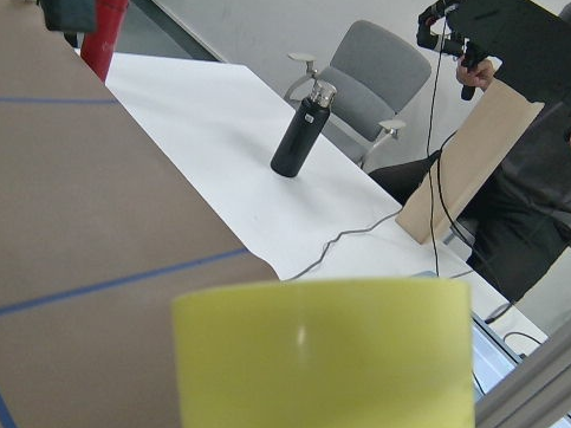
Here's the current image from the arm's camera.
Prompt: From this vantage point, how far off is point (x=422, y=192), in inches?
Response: 50.3

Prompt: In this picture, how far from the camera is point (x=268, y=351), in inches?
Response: 4.4

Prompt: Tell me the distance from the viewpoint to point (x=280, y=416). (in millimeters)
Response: 110

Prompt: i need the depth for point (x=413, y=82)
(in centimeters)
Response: 239.6

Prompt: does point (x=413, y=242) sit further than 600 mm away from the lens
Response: Yep.

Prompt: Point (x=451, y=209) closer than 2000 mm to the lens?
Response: Yep.

